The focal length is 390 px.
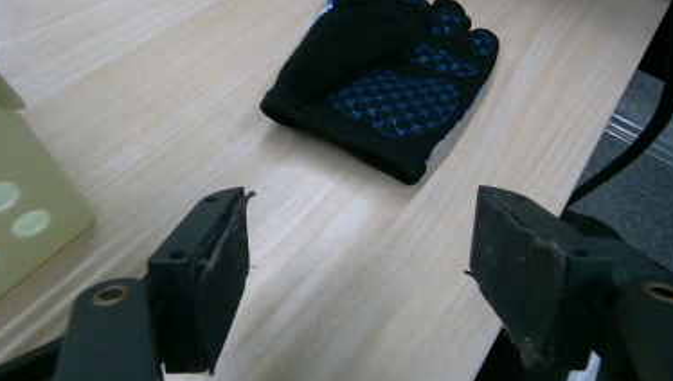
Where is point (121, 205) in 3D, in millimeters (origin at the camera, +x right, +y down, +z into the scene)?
(-76, 5, 136)

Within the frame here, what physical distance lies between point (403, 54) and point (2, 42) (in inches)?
7.08

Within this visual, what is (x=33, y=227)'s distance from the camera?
0.352ft

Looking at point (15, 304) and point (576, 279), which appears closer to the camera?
point (576, 279)

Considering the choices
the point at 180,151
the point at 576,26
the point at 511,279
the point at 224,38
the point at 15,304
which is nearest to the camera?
the point at 511,279

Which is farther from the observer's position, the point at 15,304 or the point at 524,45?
the point at 524,45

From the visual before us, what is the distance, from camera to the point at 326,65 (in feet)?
0.524

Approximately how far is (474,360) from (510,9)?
0.194m

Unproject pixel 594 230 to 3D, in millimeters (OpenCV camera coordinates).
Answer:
(163, 25, 247)

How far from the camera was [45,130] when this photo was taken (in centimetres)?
14.8

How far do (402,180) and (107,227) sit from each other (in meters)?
0.108

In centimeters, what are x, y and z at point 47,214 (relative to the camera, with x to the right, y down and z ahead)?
(-8.2, 0.7, 10.9)

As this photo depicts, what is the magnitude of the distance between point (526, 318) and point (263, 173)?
10.3cm

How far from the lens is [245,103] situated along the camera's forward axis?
0.167m

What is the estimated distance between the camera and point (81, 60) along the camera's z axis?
16.9 centimetres

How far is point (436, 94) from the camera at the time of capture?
6.52 inches

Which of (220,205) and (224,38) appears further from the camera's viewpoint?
(224,38)

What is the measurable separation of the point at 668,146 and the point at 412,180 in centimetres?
138.4

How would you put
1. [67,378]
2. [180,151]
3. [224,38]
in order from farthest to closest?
[224,38], [180,151], [67,378]

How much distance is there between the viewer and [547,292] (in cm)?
7.0

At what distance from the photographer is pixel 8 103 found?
8.2cm

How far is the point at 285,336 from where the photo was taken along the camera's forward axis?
0.394 ft

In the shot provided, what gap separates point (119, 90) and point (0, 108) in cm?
8.7
